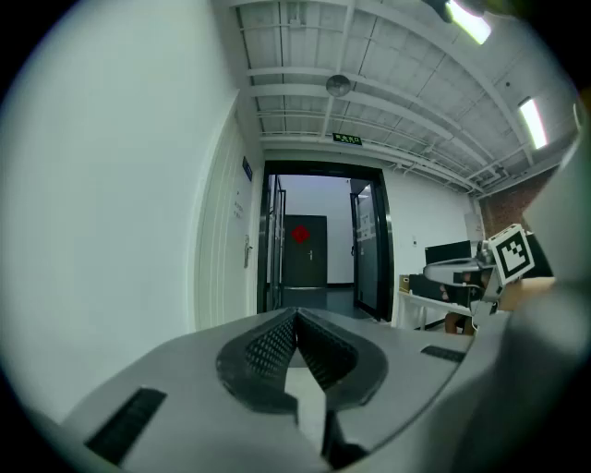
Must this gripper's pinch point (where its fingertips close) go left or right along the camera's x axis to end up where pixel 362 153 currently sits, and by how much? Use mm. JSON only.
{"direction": "right", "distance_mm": 991}

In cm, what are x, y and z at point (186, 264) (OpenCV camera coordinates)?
(-44.1, 11.1, 48.7)

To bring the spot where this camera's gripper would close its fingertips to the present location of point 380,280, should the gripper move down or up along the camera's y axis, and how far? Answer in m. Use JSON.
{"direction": "down", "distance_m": 0.543}

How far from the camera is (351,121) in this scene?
134.8 cm

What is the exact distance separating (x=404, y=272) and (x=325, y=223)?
2.98 meters

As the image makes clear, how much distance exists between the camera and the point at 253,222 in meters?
1.50

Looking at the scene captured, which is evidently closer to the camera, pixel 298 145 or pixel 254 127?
pixel 254 127

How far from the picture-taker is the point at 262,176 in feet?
6.00

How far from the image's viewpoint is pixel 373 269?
1.95m

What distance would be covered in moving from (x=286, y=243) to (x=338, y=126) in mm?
3376

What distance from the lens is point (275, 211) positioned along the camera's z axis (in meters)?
2.15

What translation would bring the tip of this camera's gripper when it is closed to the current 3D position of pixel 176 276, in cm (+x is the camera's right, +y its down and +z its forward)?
(-44.9, 9.3, 31.4)

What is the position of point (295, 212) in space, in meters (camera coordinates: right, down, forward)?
(0.063, -0.847, 4.514)

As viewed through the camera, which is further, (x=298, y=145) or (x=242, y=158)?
(x=298, y=145)

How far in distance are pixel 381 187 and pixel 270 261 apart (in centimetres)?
202.9

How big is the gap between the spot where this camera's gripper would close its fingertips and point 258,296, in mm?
1703

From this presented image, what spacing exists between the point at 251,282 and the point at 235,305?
35.5cm

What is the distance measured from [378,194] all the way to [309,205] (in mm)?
2781

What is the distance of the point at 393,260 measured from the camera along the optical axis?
5.632 feet

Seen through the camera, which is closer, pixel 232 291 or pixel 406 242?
pixel 232 291

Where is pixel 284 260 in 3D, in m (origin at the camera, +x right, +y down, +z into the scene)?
(-0.281, 0.716, 4.233)

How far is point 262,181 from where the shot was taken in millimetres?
1863

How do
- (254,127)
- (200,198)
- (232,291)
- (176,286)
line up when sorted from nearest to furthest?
(176,286) < (200,198) < (232,291) < (254,127)

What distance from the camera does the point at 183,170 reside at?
43.2 centimetres

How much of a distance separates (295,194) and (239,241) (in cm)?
378.5

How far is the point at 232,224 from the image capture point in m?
1.03

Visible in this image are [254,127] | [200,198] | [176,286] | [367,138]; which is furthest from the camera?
[367,138]
